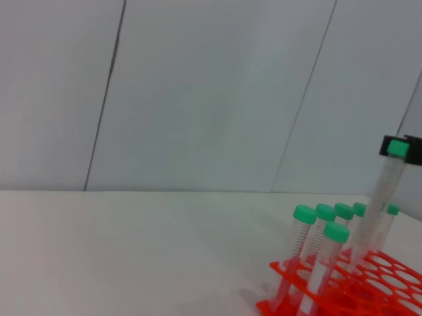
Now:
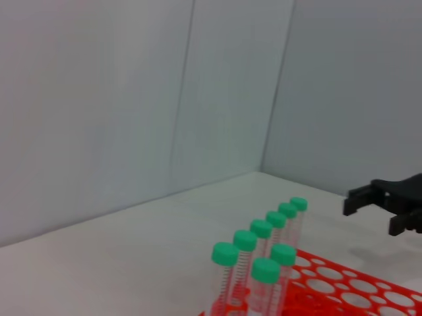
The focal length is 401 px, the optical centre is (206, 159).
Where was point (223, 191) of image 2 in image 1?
[325, 204]
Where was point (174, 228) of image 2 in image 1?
[270, 218]
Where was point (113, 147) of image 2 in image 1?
[232, 136]
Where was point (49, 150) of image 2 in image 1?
[184, 126]
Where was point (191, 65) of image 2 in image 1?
[316, 79]
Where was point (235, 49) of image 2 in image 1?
[363, 71]
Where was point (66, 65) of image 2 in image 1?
[210, 60]
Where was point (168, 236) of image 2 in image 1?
[263, 221]
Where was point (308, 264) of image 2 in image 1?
[389, 265]
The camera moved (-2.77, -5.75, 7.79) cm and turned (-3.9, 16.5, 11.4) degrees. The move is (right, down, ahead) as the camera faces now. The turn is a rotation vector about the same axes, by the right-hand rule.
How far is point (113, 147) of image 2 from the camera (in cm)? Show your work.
Same point in image 1: (232, 136)
Lens distortion: small
With the camera's turn undone = (232, 136) rotated by (3.9, -16.5, -11.4) degrees = (107, 114)
Disparity in y = 114 - 147 = -33 px
Pixels from centre = 114 - 159 = -45 px
Depth = (focal length * move down - pixels from centre * move ahead) / disparity = (401 * (-5.75) - (-45) * 7.79) / (-33) = (-2305.75 - (-350.55)) / (-33) = -1955.2 / (-33) = 59.2 cm
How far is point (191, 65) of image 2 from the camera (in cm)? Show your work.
Same point in image 1: (316, 79)
Lens distortion: small
With the camera's turn undone = (316, 79) rotated by (3.9, -16.5, -11.4) degrees = (179, 44)
Disparity in y = 44 - 65 = -21 px
Pixels from centre = 44 - 159 = -115 px
Depth = (focal length * move down - pixels from centre * move ahead) / disparity = (401 * (-5.75) - (-115) * 7.79) / (-21) = (-2305.75 - (-895.85)) / (-21) = -1409.9 / (-21) = 67.1 cm
